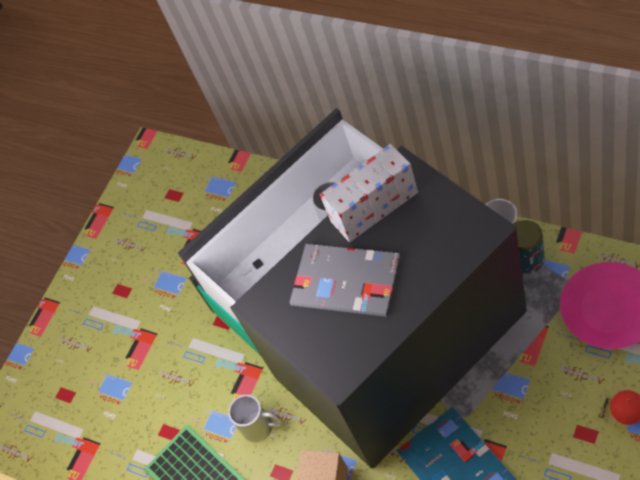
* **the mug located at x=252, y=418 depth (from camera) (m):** 2.3
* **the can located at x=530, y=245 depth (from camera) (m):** 2.2
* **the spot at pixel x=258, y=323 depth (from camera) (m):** 2.0
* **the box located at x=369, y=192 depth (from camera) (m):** 2.0
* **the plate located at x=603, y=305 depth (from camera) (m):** 2.2
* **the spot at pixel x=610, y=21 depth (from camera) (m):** 3.4
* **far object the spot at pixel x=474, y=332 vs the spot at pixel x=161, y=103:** spot at pixel x=161, y=103
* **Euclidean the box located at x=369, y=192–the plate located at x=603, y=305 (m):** 0.6
